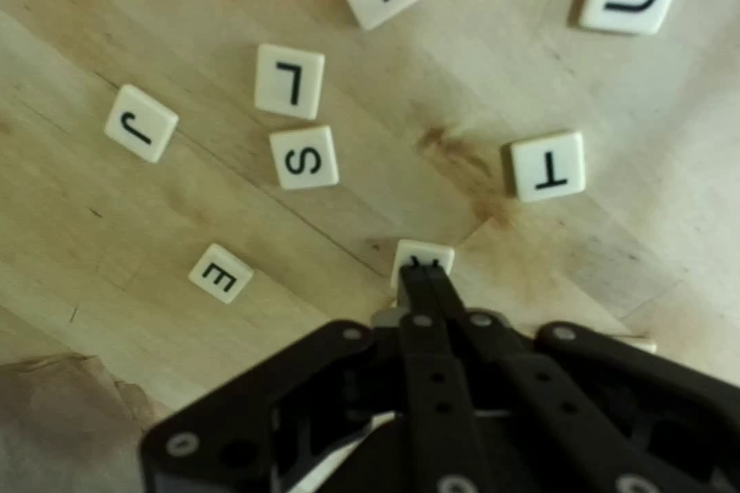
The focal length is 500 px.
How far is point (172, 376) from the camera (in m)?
0.221
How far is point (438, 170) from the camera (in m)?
0.156
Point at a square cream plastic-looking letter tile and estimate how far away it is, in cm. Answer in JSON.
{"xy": [223, 272], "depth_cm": 18.3}
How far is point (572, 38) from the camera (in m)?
0.132
